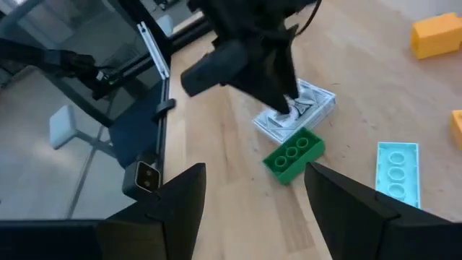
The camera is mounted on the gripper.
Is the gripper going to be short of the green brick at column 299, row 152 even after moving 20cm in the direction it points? Nope
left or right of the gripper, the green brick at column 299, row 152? Measured against the claw, the green brick at column 299, row 152 lies right.
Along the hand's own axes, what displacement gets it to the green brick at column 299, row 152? In the end effector's own frame, reaching the green brick at column 299, row 152 takes a move of 6.4cm to the right, 5.6cm down and 13.9cm forward.
